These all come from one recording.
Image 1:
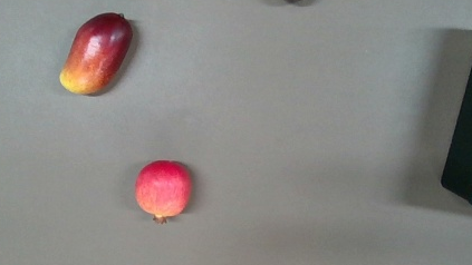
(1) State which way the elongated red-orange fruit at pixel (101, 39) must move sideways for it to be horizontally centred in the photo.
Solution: Right
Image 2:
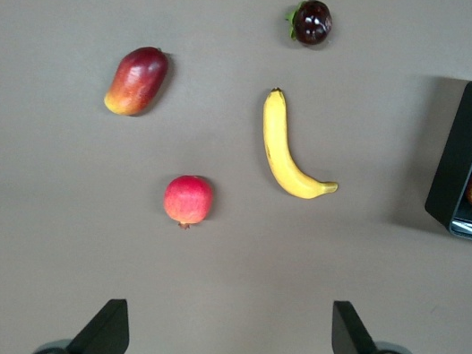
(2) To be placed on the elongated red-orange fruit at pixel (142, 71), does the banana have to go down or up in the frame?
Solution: Up
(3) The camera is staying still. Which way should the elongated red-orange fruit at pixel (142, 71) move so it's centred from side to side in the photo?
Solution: Right
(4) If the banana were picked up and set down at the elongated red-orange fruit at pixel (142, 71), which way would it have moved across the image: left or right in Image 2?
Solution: Left
